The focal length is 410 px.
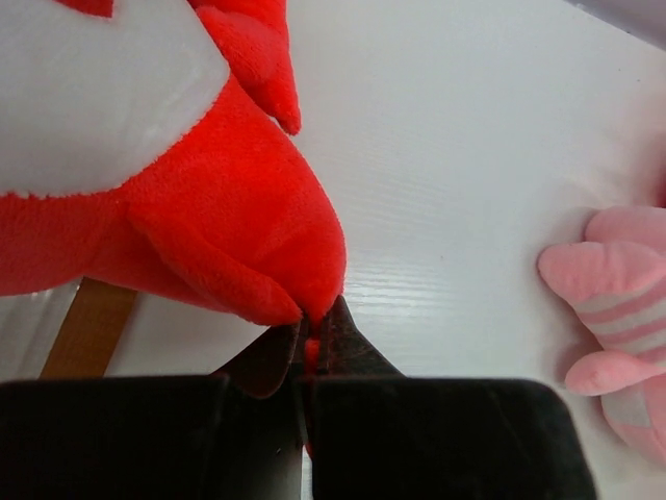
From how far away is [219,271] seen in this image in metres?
0.116

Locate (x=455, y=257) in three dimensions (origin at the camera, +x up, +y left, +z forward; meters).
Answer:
(-0.001, -0.073, 0.249)

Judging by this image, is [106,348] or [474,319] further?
[474,319]

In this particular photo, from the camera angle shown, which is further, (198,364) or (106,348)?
(198,364)

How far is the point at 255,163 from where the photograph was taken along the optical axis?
0.130 m

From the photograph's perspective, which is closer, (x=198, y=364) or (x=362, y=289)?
(x=198, y=364)

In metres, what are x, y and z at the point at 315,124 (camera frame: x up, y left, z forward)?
(0.070, 0.011, 0.218)

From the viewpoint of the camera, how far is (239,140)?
130 millimetres

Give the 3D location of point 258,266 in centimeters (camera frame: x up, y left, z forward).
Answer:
(-0.3, 2.3, 12.2)

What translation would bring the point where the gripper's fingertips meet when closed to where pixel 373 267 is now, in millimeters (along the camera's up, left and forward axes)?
(10, -26, 77)

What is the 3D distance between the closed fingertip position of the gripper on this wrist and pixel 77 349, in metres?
0.094

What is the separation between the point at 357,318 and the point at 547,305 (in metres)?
0.145

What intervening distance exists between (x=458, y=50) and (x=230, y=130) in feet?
0.633

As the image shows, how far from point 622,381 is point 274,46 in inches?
10.57

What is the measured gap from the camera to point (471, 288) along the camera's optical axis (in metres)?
0.253

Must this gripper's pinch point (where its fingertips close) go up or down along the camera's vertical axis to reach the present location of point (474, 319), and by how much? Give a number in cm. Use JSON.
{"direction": "down", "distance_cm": 2.3}

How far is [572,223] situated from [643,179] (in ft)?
0.307

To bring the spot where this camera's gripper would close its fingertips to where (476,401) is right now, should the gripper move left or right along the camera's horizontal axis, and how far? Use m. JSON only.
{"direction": "right", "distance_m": 0.017}

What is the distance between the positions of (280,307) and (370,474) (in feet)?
0.285

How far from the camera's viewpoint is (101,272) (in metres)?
0.126

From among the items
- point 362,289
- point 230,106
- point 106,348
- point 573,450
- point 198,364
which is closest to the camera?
point 573,450

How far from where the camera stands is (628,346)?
246 mm

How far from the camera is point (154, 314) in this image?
183 mm

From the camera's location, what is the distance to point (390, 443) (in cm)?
3.1

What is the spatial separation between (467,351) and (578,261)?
0.087 meters

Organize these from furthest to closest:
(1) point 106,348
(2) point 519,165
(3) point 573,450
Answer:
(2) point 519,165
(1) point 106,348
(3) point 573,450

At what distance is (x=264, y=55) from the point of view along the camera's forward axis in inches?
5.31
